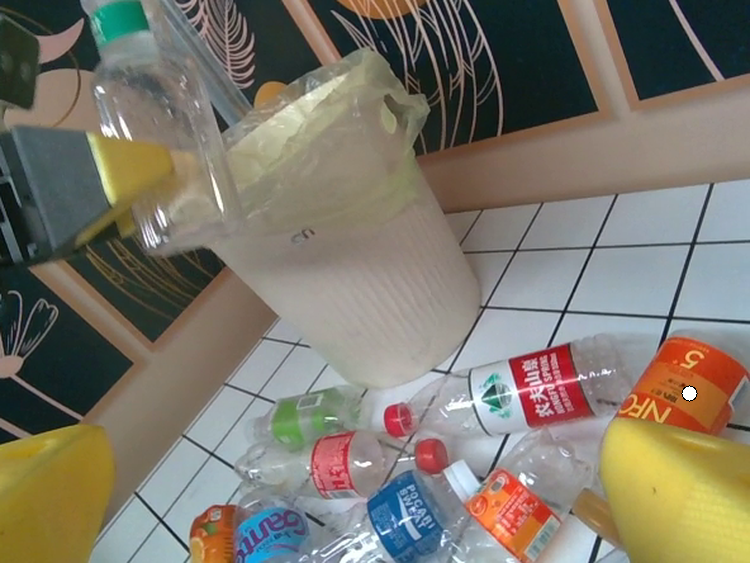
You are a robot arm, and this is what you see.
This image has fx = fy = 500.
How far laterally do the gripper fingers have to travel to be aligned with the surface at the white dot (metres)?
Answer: Right 0.231 m.
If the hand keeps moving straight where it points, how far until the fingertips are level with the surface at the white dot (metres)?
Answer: 0.193 m.
